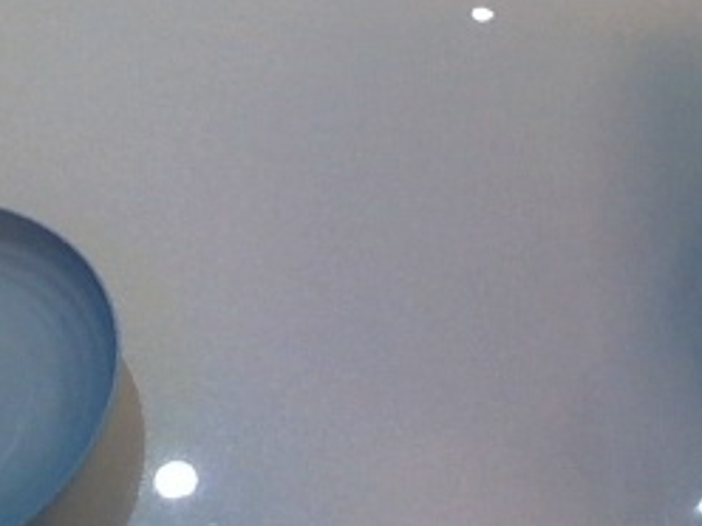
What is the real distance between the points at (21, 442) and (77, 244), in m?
0.101
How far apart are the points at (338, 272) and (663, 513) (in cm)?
24.6
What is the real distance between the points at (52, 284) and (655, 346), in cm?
28.5
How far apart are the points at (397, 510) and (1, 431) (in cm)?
17.0
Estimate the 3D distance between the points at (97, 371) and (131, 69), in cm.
22.7
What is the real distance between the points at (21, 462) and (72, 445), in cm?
3.6
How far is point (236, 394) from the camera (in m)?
0.491
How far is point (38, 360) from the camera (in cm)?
49.1
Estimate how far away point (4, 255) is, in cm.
52.8
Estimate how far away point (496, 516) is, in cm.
45.8
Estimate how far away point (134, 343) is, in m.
0.491
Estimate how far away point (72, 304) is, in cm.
50.1
